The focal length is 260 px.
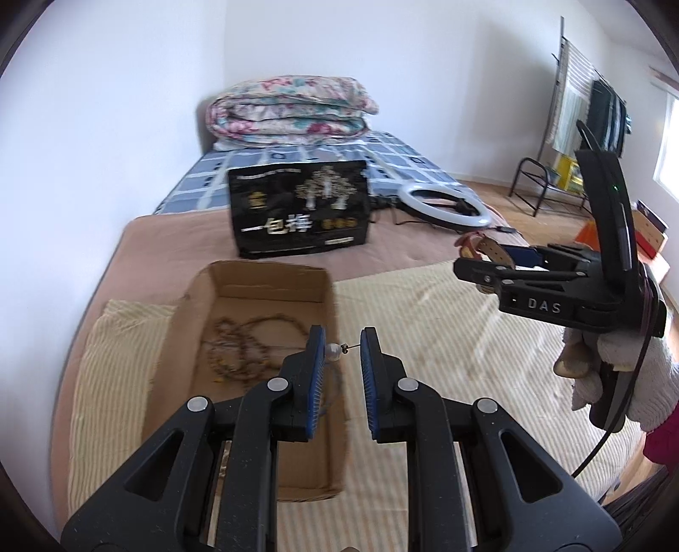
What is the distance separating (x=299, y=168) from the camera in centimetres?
38.9

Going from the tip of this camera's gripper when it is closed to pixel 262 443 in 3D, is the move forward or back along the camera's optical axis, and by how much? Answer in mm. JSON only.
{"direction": "back", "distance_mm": 81}

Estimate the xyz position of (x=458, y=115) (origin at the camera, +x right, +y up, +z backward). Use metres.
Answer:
(0.847, 1.093, -1.514)

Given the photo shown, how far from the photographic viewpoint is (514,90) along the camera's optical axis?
1.36 metres

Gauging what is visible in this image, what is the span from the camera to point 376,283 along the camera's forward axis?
39.8 centimetres

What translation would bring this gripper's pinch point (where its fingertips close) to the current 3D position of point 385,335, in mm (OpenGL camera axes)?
(57, -52, -196)

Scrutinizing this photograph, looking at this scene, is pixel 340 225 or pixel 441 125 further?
pixel 441 125

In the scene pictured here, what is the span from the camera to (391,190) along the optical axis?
0.72 metres

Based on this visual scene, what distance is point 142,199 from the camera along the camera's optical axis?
51.6 centimetres

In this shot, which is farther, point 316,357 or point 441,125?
point 441,125

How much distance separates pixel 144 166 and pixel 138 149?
0.05 metres

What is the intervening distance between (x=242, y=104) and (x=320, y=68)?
26.12 inches

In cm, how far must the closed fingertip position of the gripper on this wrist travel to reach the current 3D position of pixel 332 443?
14.7

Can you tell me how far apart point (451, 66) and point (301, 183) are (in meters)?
1.71

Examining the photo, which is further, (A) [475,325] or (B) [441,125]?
(B) [441,125]

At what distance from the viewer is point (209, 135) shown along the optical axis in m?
1.04

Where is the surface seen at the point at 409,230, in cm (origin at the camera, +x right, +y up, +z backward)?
(14.6, 7.8, -53.8)

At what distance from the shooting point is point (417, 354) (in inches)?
12.05

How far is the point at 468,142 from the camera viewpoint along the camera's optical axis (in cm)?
166.2

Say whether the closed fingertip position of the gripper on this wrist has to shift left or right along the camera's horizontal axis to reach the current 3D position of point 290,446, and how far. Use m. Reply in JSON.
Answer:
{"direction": "left", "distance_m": 0.049}

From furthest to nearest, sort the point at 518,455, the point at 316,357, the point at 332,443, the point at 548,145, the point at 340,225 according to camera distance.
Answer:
the point at 548,145
the point at 340,225
the point at 332,443
the point at 316,357
the point at 518,455

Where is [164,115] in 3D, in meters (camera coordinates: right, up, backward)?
(-0.535, 0.462, -0.556)

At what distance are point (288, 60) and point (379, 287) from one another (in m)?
1.47

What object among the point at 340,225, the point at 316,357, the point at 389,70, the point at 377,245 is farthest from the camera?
the point at 389,70

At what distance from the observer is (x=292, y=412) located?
6.6 cm

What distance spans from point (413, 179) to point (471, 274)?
2.357ft

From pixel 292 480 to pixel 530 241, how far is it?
1.62 meters
